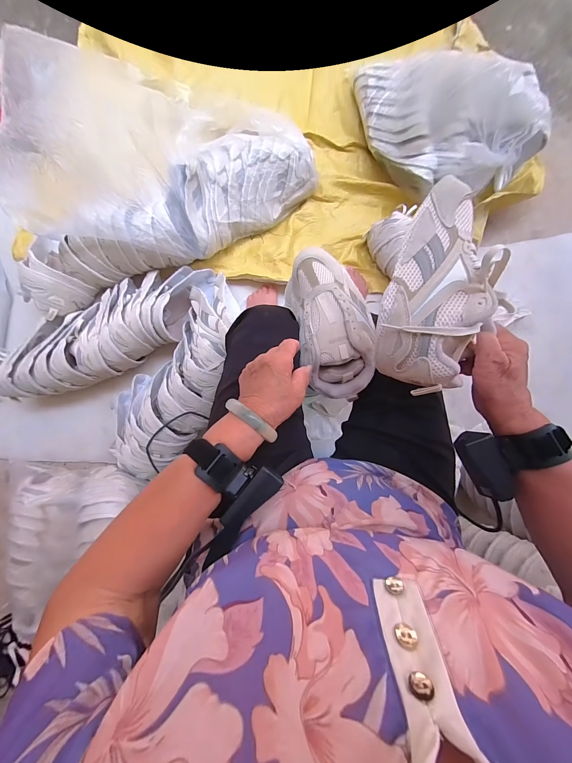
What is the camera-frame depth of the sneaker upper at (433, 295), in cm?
29.7
